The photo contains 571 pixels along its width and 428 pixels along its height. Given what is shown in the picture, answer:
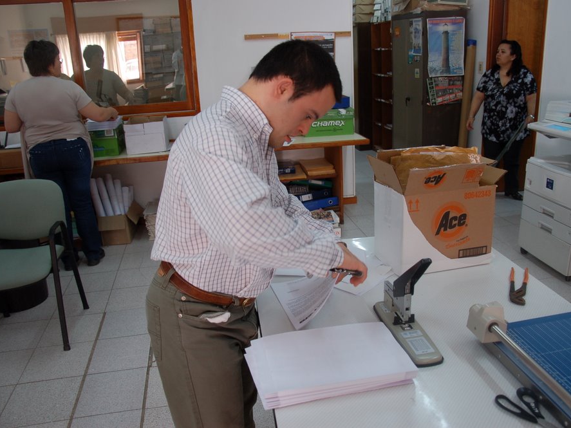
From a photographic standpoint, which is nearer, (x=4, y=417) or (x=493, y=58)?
(x=4, y=417)

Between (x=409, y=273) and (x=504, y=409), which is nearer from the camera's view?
(x=504, y=409)

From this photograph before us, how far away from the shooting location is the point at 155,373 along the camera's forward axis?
7.77ft

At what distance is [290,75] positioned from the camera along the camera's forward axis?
106 centimetres

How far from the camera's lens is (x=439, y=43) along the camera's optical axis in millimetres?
5167

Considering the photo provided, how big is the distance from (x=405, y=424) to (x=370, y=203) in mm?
3905

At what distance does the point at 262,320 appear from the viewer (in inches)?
53.7

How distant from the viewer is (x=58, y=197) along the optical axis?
2833 millimetres

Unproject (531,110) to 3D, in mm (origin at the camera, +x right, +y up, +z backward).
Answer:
(2285, 962, -4274)

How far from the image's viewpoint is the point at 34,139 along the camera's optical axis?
3325 millimetres

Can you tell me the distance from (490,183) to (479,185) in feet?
0.12

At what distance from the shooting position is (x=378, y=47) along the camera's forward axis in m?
6.76

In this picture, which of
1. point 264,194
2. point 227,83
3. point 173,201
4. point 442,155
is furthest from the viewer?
point 227,83

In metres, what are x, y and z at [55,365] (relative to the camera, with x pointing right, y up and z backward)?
(-1.21, -0.80, -2.49)

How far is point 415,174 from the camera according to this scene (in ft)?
4.61

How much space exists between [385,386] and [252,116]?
688 mm

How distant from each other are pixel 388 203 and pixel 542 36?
12.2 ft

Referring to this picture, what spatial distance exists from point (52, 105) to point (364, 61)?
5151mm

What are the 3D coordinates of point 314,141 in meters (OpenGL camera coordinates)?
(0.24, 0.61, -3.92)

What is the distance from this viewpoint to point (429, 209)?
148 cm

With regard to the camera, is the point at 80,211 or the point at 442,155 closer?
the point at 442,155

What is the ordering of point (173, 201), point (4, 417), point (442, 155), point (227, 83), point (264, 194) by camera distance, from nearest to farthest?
point (264, 194) < point (173, 201) < point (442, 155) < point (4, 417) < point (227, 83)

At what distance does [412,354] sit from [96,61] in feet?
12.9
